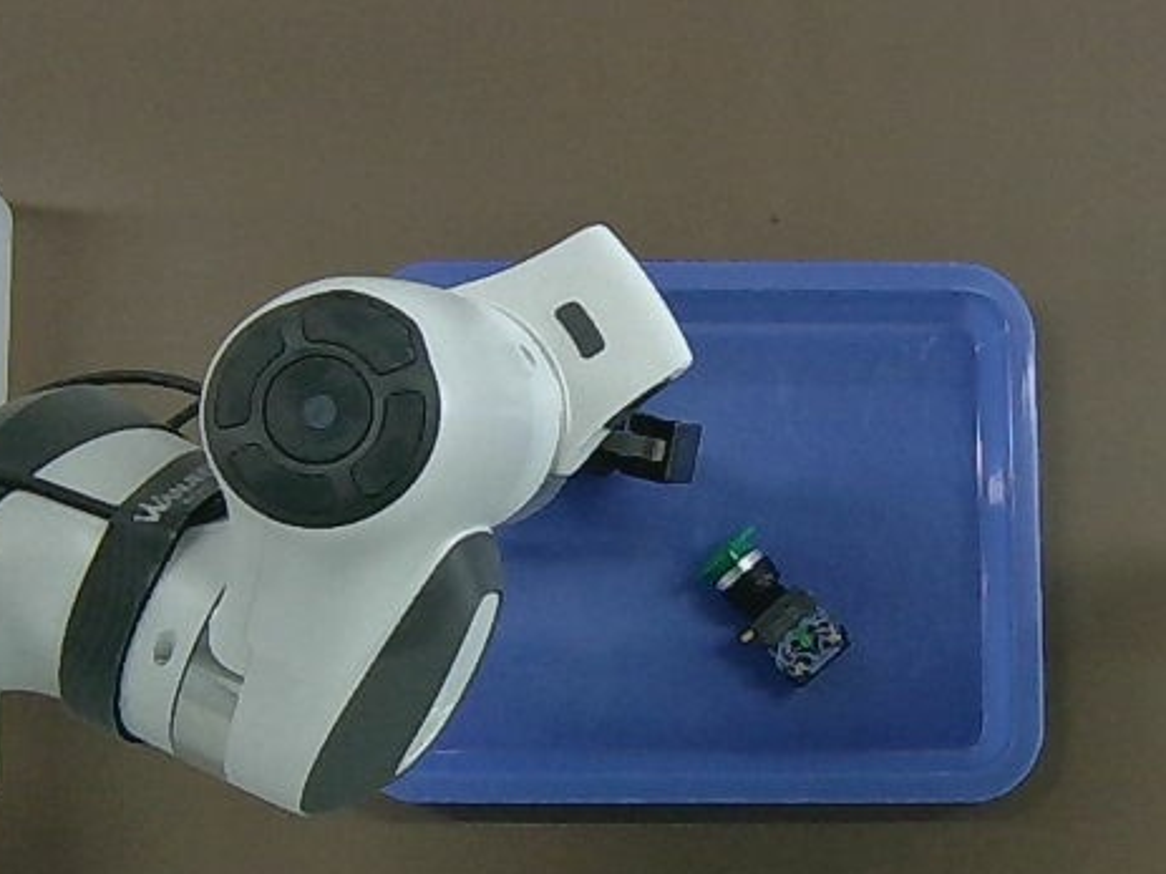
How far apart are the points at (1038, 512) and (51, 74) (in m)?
0.56
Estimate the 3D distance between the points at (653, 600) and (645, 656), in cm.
2.9
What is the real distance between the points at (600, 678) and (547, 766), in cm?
5.1
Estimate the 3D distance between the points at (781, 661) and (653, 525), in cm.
9.9
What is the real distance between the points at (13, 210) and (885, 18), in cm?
46.3
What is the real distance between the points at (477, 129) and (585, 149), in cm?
5.7
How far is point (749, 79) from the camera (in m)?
0.92
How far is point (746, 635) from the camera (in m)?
0.86
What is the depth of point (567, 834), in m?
0.86
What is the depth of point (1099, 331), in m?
0.90
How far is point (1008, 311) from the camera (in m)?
0.88
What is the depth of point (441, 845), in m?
0.86
